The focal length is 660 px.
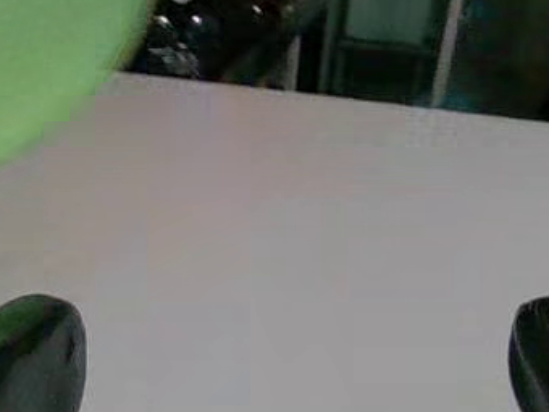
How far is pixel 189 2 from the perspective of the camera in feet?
3.136

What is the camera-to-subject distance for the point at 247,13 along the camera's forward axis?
1.005 meters

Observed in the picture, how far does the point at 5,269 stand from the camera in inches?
12.60

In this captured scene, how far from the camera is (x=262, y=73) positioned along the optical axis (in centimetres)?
99.6
